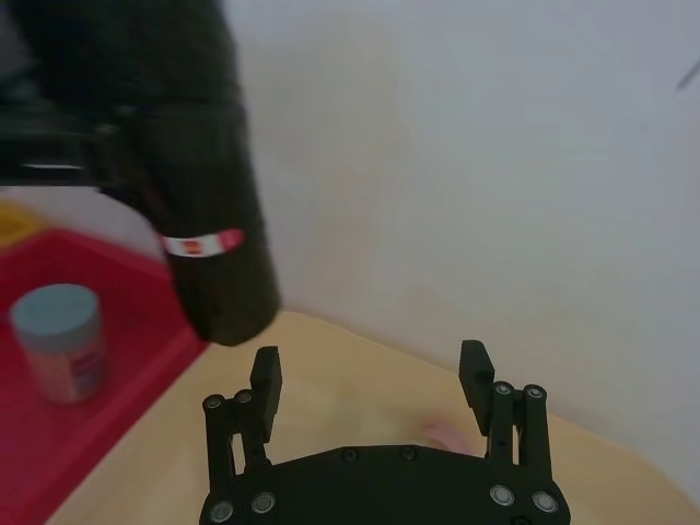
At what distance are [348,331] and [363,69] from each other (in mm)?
192

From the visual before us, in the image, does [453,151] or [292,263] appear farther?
[292,263]

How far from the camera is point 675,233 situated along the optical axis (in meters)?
0.257

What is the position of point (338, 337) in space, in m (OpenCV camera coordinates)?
(-0.007, 0.060, 0.345)

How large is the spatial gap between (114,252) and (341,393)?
227 mm

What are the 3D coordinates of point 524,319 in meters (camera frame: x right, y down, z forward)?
(0.130, 0.042, 0.314)

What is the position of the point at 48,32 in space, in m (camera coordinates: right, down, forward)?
(-0.073, -0.056, 0.104)

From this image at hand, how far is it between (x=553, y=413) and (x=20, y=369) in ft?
1.392

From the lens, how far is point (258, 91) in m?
0.282

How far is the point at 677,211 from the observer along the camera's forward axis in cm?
25.1

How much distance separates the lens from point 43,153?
0.110 meters

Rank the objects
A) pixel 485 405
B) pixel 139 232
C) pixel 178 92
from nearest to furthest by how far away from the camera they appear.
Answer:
1. pixel 178 92
2. pixel 485 405
3. pixel 139 232

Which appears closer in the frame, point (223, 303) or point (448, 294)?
point (223, 303)

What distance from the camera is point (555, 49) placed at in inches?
9.04

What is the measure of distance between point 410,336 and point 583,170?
0.174m

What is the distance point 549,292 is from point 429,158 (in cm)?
12.6

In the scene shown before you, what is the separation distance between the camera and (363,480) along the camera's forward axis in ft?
0.345

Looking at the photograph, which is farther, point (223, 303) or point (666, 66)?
point (666, 66)

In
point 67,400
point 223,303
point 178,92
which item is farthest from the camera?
point 67,400

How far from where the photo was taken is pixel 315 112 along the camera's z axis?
279 millimetres

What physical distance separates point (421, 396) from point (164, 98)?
0.959 ft

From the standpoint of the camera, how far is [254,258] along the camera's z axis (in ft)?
0.585

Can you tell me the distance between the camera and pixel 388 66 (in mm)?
254
